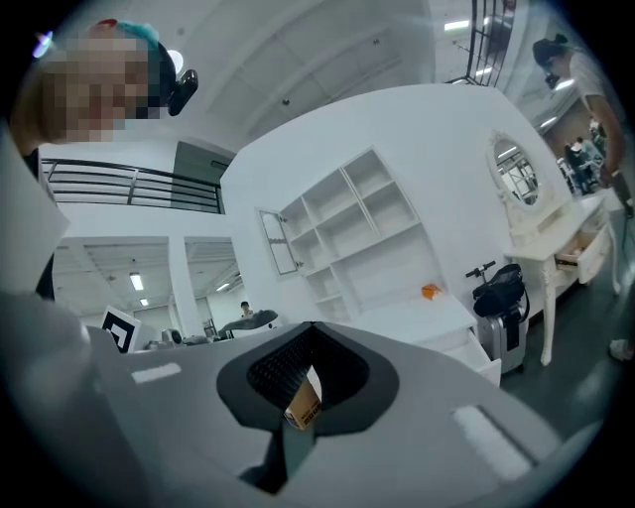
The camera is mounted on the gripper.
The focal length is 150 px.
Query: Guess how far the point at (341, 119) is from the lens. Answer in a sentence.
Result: It's roughly 1.23 m from the lens.
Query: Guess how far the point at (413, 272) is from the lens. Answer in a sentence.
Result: It's roughly 1.02 m from the lens.
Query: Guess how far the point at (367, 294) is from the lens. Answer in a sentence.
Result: It's roughly 1.21 m from the lens.
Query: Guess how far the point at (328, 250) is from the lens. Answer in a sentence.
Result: It's roughly 1.20 m from the lens.
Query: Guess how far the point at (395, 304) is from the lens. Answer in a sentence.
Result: It's roughly 1.07 m from the lens.
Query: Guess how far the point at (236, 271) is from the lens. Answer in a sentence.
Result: It's roughly 4.69 m from the lens.
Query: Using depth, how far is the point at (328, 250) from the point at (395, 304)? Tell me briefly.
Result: Just about 0.68 m.
